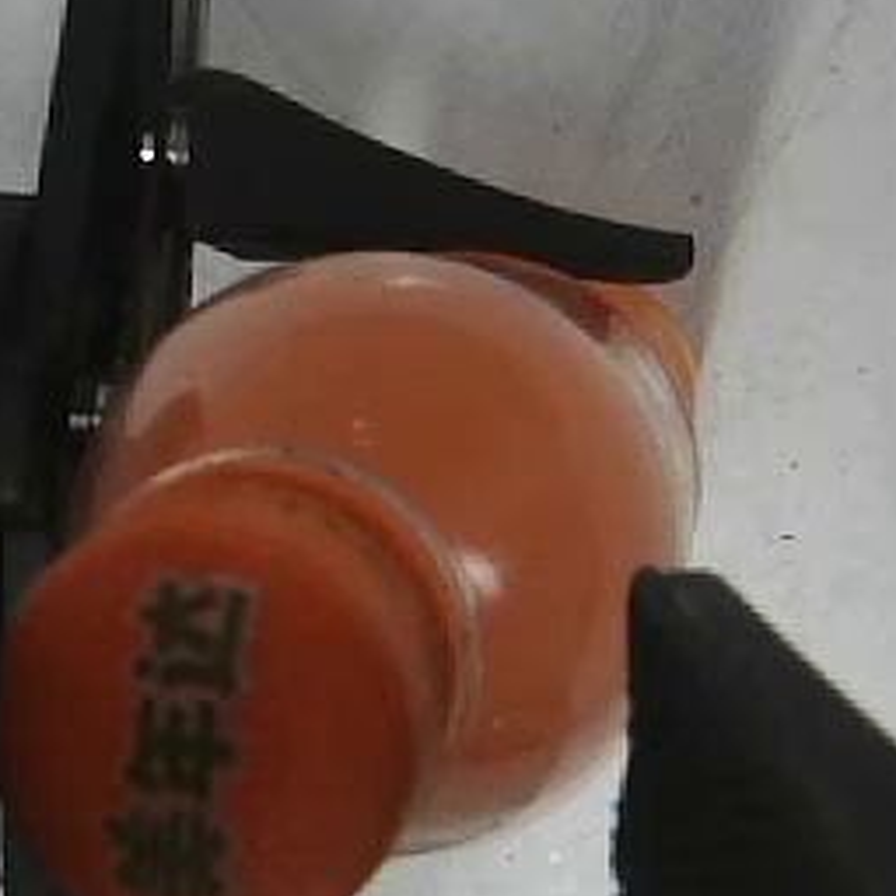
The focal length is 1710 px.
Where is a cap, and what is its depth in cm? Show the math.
Position in the image: (229, 673)
Endpoints: (27, 601), (418, 788)
Apparent span = sqrt((418 - 27)^2 + (788 - 601)^2) = 433 px
Real span: about 2.8 cm
Depth = focal length * real span / apparent span = 1710 * 2.8 / 433 = 11.1 cm
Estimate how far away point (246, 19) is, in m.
0.348
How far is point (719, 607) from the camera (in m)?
0.112
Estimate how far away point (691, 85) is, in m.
0.328
